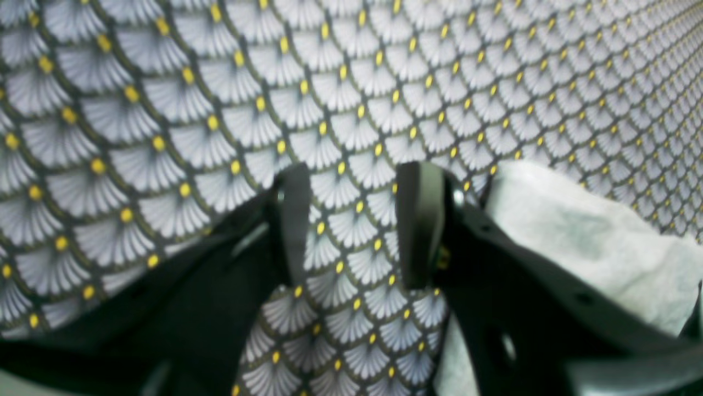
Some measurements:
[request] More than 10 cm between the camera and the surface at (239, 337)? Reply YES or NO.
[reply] NO
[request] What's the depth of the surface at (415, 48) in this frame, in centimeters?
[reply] 20.7
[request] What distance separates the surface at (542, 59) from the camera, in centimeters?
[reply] 24.7
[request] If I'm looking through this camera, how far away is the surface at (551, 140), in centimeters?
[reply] 24.9
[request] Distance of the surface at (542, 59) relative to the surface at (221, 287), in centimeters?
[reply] 29.2
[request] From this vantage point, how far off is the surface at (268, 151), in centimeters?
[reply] 17.4
